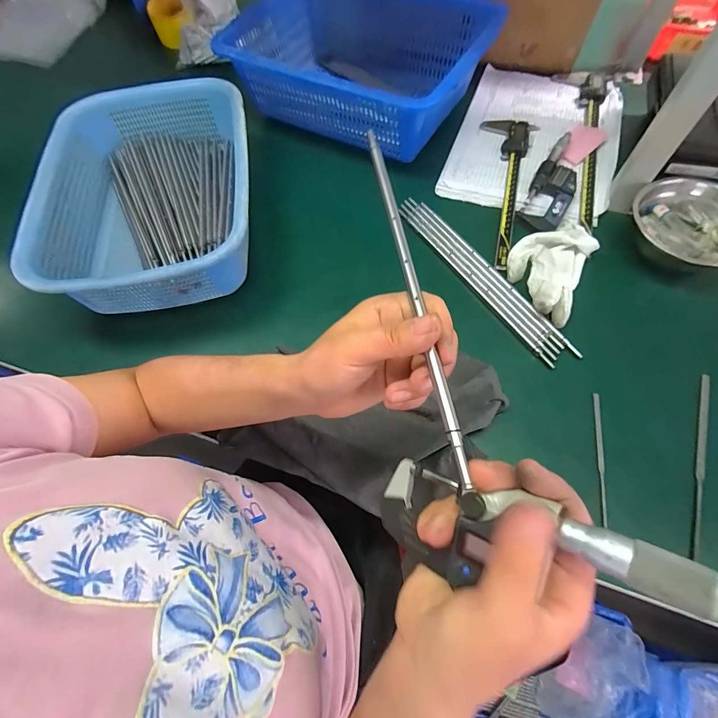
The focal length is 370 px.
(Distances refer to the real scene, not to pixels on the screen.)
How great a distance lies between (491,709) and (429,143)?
103.9cm

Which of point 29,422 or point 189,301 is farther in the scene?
point 189,301

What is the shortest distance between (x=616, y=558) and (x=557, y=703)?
31.58 inches

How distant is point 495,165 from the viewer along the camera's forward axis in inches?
20.60

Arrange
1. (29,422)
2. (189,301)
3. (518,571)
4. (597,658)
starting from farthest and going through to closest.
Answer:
(597,658)
(189,301)
(29,422)
(518,571)

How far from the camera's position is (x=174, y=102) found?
50.3cm

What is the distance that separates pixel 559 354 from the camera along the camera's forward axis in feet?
1.30

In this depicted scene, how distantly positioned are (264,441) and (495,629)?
0.879 ft

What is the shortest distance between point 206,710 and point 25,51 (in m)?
1.00

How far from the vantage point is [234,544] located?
0.24m

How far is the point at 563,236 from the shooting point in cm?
43.3

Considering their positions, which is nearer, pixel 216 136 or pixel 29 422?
pixel 29 422

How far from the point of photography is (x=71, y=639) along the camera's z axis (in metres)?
0.15

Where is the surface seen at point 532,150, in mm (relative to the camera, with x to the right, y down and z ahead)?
(248, -298, 532)

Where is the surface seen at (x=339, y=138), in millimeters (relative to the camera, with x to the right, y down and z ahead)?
(-29, -327, 551)

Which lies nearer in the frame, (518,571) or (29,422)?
(518,571)

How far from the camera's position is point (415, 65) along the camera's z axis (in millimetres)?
595

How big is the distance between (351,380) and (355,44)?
2.123 ft

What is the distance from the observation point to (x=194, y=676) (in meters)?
0.18

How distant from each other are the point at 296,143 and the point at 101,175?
0.28 m

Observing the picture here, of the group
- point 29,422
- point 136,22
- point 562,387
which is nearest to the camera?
point 29,422

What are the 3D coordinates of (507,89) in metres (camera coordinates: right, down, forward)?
(0.236, -0.430, 0.595)

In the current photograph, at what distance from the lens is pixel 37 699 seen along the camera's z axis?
5.34 inches
